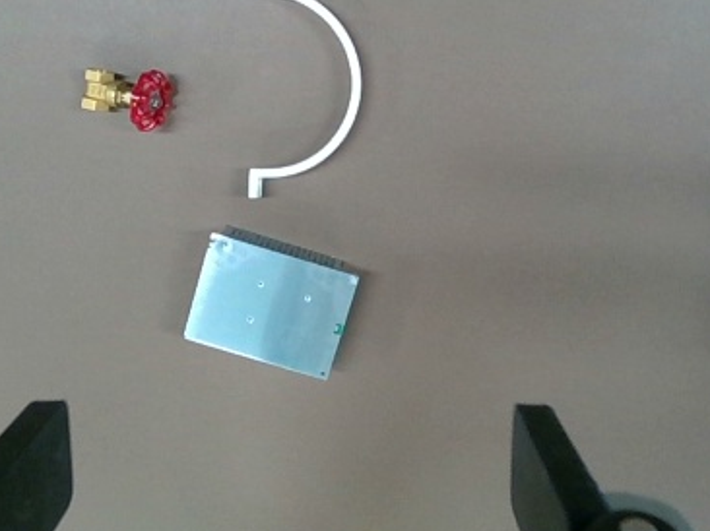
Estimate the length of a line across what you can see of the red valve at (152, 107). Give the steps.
True size ≈ 5.0 cm
Edges: (152, 70), (152, 130)
Size in the image = 130 - 70 = 60 px
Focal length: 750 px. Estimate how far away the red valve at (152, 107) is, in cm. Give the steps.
Depth = focal length * true size / size in the image = 750 * 5.0 / 60 = 62.5 cm
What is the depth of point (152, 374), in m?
0.690
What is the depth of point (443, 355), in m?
0.680
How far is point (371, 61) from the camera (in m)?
0.645
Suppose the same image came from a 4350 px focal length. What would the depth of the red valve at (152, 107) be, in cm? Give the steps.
Depth = focal length * true size / size in the image = 4350 * 5.0 / 60 = 362.5 cm
